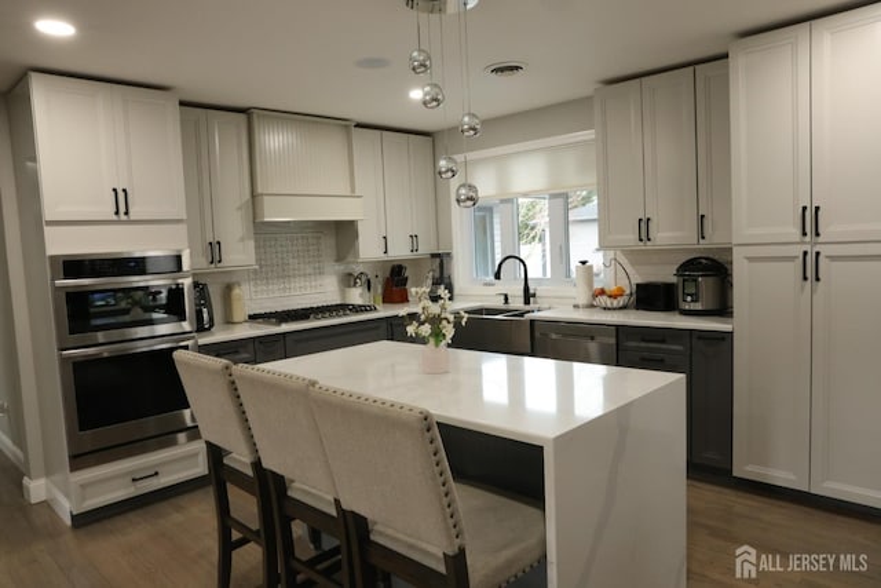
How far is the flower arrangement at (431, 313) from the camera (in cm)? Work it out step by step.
Edges: (446, 288), (408, 337)
Real size: about 24.5 cm
Size in the image = sqrt((446 - 408)^2 + (337 - 288)^2) = 62 px
Focal length: about 610 px
Depth = focal length * real size / size in the image = 610 * 24.5 / 62 = 241.0 cm
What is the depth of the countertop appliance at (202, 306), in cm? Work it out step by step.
Edges: (202, 282), (206, 331)
Real size: about 32.2 cm
Size in the image = sqrt((206 - 202)^2 + (331 - 282)^2) = 49 px
Depth = focal length * real size / size in the image = 610 * 32.2 / 49 = 400.9 cm
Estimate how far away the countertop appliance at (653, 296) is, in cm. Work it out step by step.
Edges: (634, 296), (676, 296)
Real size: about 27.2 cm
Size in the image = 676 - 634 = 42 px
Depth = focal length * real size / size in the image = 610 * 27.2 / 42 = 395.0 cm
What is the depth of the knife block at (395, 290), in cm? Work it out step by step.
Edges: (390, 276), (390, 304)
Real size: about 23.9 cm
Size in the image = 304 - 276 = 28 px
Depth = focal length * real size / size in the image = 610 * 23.9 / 28 = 520.7 cm
